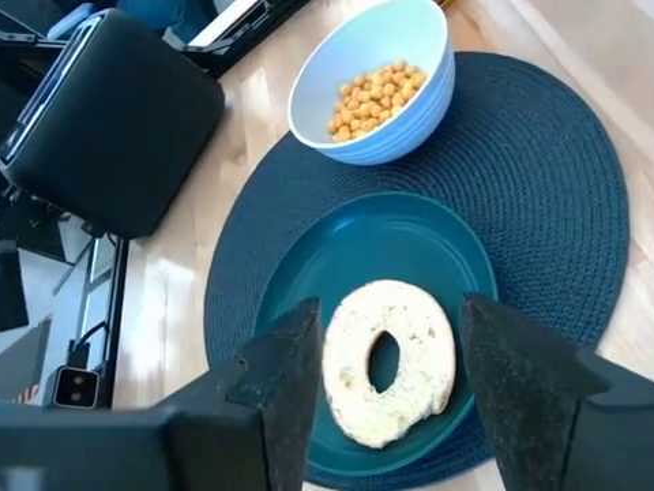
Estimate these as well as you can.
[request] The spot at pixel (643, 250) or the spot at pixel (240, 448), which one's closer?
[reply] the spot at pixel (240, 448)
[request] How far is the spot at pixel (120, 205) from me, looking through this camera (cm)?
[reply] 55.2 centimeters
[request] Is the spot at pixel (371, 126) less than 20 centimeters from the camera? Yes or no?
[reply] no
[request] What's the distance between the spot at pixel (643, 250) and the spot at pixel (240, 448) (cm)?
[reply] 27.6 centimeters
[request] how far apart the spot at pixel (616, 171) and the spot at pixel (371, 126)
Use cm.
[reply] 19.0 centimeters
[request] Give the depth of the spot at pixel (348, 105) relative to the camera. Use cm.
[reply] 41.0 centimeters
